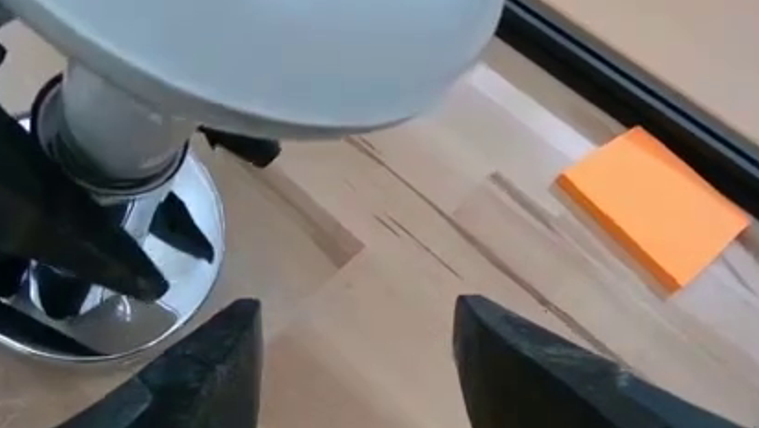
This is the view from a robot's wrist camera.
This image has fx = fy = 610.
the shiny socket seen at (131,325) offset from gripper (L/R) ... 76 millimetres left.
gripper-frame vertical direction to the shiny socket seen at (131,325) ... Down.
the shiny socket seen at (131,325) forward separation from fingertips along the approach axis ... 96 millimetres.
